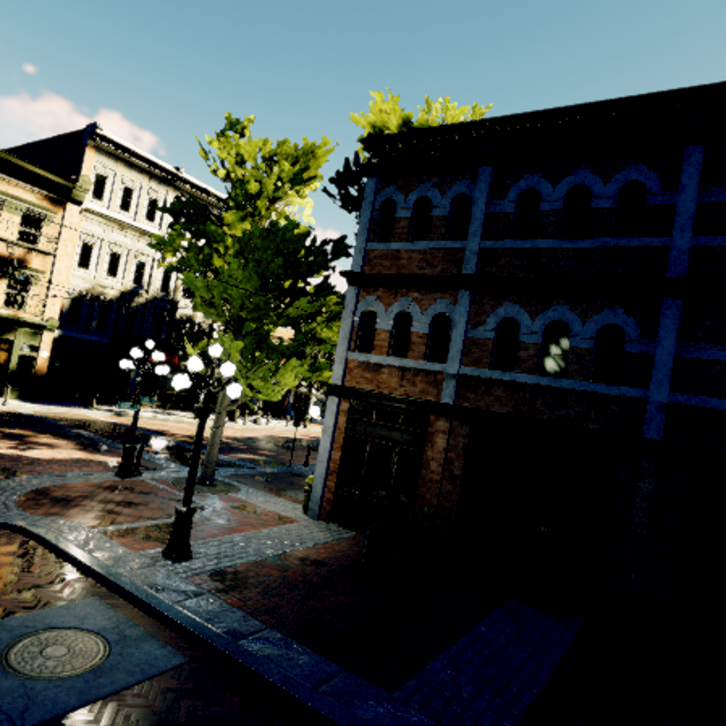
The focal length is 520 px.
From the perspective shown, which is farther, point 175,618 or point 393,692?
point 175,618

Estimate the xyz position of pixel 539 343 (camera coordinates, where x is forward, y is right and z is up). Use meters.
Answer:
(10.56, 3.57, 0.40)

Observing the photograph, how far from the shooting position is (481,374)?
11.0m

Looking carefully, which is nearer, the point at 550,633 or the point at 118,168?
the point at 550,633

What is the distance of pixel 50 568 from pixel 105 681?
3.20 metres

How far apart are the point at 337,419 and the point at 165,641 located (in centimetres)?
706

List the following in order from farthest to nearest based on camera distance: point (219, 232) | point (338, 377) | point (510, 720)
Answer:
point (219, 232) > point (338, 377) > point (510, 720)

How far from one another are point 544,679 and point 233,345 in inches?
365

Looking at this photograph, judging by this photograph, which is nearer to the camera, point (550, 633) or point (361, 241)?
point (550, 633)

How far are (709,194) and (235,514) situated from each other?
11.5m

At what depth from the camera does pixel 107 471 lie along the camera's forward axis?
14.4 m

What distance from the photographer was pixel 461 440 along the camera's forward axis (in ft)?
36.6

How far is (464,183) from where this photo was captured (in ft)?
39.1

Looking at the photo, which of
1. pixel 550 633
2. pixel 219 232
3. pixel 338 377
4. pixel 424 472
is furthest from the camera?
pixel 219 232

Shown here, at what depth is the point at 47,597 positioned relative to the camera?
22.7ft

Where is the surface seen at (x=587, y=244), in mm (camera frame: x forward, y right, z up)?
(10245, 4403, 2318)

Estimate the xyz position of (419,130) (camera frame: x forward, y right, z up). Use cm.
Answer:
(1231, 134, 553)

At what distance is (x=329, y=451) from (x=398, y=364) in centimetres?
280

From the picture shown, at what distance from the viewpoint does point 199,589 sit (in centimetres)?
769

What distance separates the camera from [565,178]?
10.7 m

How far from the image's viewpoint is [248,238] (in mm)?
13157

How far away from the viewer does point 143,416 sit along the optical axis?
2712 cm

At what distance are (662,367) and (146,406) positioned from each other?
28.8 metres
